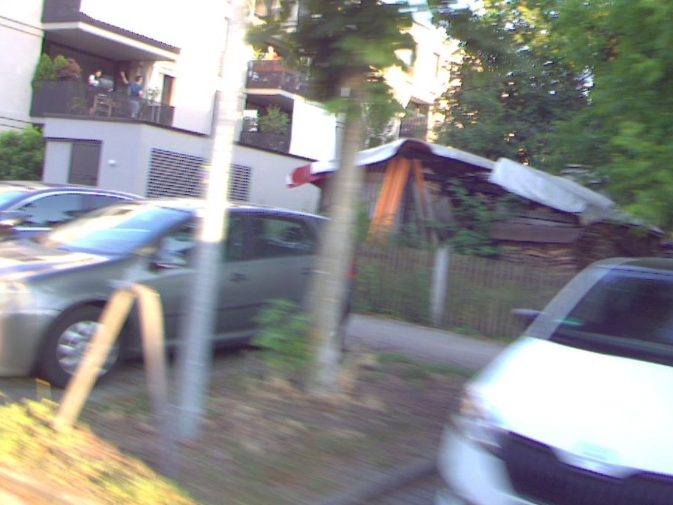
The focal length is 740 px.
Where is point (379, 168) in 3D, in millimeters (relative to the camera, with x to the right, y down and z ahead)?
(854, -1565, 14464)

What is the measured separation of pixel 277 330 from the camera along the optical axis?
5.70 m

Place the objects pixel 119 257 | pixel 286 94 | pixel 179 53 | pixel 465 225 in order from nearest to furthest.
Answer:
pixel 119 257, pixel 465 225, pixel 179 53, pixel 286 94

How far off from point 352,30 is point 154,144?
10.6 metres

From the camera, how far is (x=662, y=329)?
4.76 m

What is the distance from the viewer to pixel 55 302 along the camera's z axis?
5.84 meters

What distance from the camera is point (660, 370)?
338 centimetres

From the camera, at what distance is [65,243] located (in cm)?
684

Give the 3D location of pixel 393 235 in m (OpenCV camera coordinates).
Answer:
(1.06, -0.31, 13.52)

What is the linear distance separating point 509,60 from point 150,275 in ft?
11.7

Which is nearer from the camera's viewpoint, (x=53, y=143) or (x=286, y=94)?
(x=53, y=143)

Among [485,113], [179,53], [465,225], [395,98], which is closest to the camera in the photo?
[395,98]

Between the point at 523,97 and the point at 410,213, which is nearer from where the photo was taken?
the point at 410,213

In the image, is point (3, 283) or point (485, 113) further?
point (485, 113)

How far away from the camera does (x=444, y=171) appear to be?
14.9 metres

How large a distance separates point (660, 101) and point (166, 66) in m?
22.5

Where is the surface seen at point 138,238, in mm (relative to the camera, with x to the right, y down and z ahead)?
(-1637, -113, 6655)

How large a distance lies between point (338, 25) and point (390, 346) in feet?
14.0

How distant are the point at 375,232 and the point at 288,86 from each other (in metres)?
19.5

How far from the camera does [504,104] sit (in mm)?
21499

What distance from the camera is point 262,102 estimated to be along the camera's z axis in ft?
112

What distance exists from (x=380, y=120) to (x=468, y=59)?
1.23 meters

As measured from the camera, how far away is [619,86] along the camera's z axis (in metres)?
10.1
